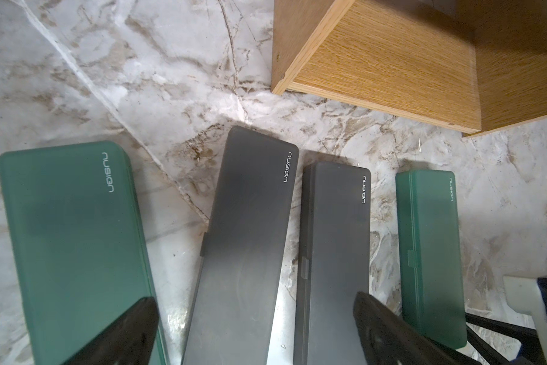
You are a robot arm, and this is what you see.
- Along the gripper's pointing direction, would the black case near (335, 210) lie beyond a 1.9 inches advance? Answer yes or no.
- yes
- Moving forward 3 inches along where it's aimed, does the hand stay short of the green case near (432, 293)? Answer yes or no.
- yes
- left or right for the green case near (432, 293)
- right
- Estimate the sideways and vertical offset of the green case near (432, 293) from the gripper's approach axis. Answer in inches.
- right 7.8 inches; down 4.4 inches
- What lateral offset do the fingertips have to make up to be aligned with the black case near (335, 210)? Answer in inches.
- right 3.1 inches
